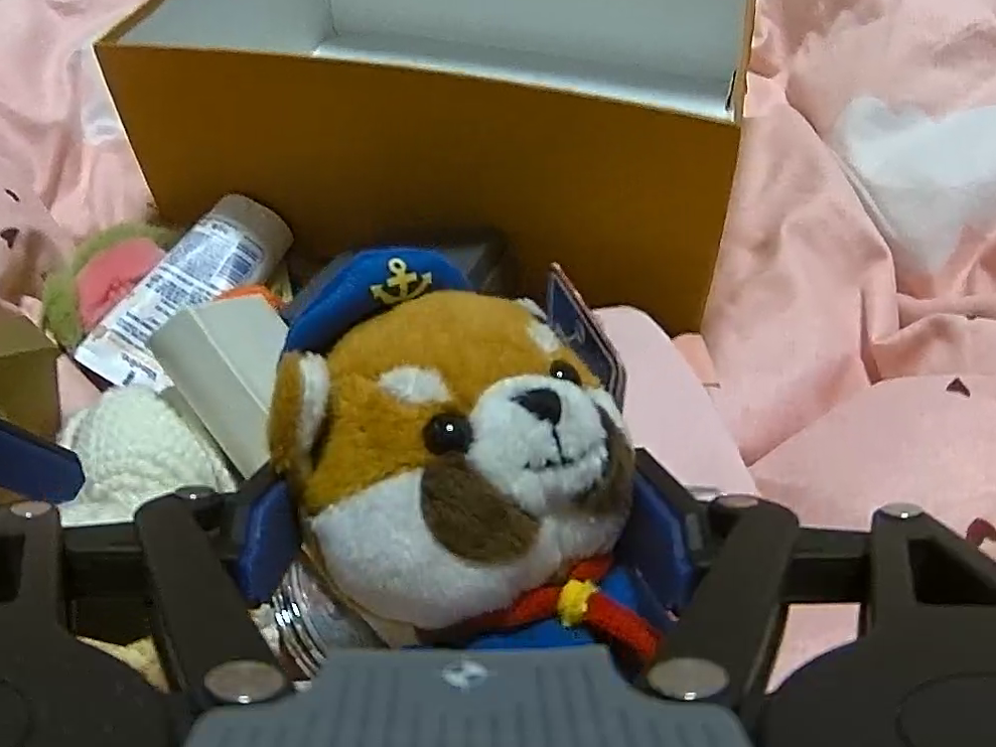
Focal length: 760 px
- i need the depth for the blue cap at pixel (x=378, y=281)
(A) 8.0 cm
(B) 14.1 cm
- (B) 14.1 cm
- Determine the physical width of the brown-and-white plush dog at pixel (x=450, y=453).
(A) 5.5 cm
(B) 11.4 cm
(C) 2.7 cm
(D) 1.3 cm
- (A) 5.5 cm
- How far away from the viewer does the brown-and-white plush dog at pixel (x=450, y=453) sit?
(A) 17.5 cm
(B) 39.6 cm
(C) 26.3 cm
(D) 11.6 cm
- (D) 11.6 cm
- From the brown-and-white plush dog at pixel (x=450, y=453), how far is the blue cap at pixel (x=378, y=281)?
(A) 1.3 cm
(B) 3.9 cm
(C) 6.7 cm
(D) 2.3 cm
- (B) 3.9 cm
